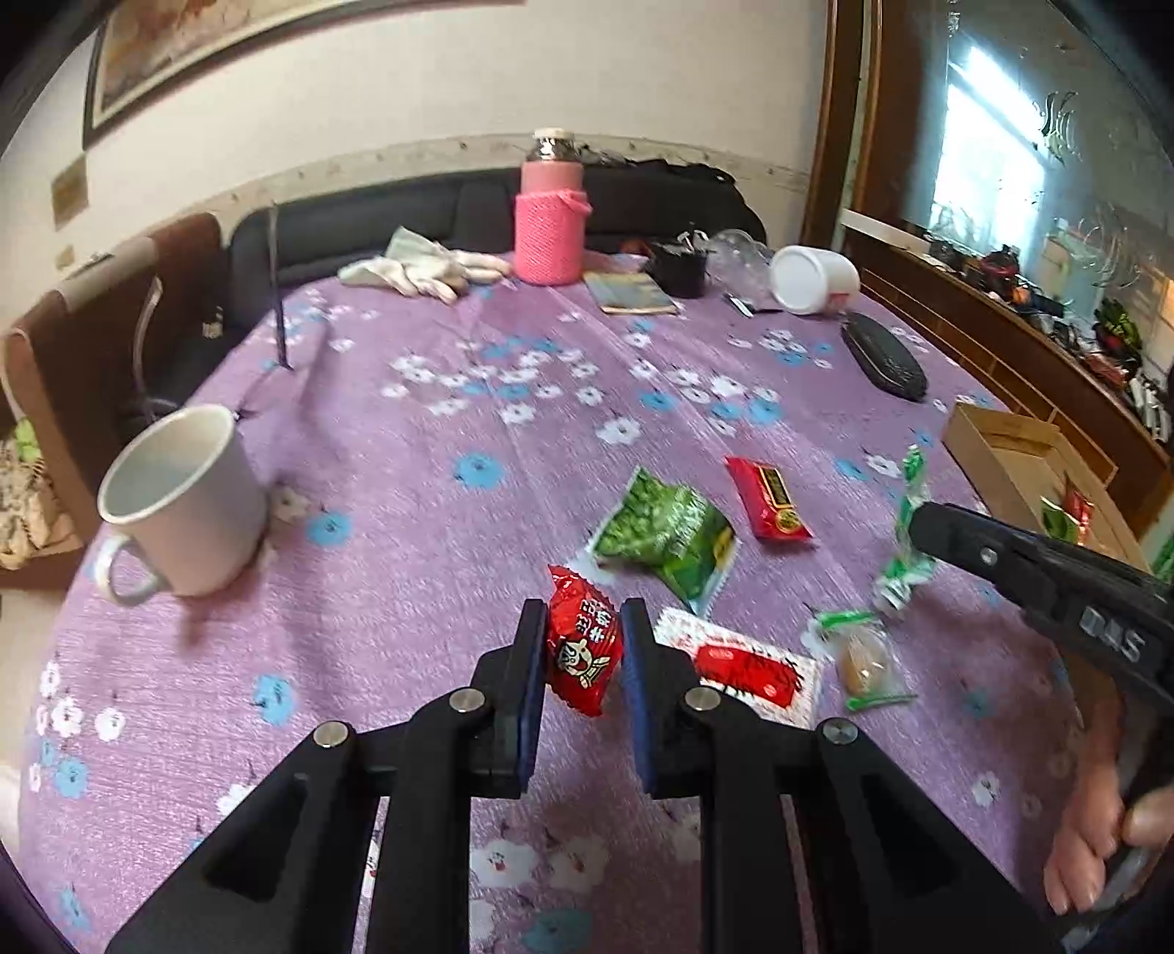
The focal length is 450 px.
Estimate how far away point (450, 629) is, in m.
0.171
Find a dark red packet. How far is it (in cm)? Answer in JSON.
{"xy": [585, 643], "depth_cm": 11.0}
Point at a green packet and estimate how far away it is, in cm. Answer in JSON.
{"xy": [666, 528], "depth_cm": 18.8}
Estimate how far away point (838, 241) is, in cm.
123.2
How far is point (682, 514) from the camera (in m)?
0.190
